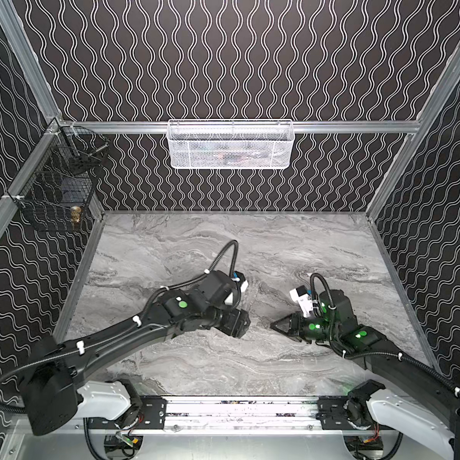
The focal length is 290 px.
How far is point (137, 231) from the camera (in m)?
1.160
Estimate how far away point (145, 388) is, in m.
0.803
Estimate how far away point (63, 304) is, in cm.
100.8
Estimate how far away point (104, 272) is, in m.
1.033
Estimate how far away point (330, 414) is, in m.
0.754
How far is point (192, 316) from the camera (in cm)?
54.1
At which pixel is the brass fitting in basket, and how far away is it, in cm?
(75, 210), 82.4 cm
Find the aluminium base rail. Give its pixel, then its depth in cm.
(183, 414), 76.9 cm
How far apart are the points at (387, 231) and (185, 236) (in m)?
0.807
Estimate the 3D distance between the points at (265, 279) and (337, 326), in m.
0.396
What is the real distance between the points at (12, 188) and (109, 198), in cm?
48.3
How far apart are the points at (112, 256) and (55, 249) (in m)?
0.191
